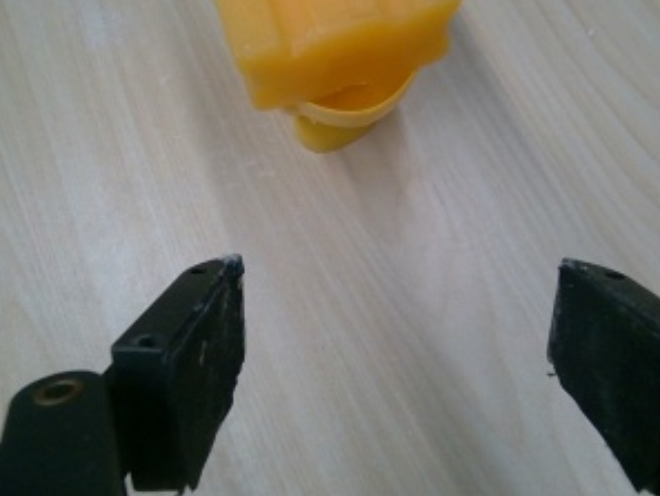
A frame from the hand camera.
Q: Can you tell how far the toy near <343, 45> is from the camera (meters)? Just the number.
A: 0.143
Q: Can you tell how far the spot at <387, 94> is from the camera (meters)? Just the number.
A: 0.165
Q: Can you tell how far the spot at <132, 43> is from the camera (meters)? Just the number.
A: 0.253
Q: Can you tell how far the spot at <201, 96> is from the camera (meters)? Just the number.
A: 0.240
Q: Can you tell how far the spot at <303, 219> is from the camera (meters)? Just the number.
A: 0.216
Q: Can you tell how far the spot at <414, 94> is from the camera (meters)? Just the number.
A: 0.230
